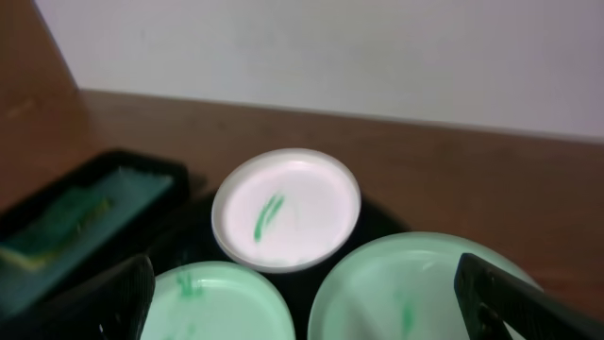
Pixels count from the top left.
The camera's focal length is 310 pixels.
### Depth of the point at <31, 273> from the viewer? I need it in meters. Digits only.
0.362

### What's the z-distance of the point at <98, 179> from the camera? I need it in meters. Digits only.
0.506

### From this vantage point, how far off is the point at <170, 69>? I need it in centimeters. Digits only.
76.3

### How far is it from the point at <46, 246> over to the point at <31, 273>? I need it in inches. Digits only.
1.3

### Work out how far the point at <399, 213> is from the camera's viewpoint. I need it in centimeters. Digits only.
40.0

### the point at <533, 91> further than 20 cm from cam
yep

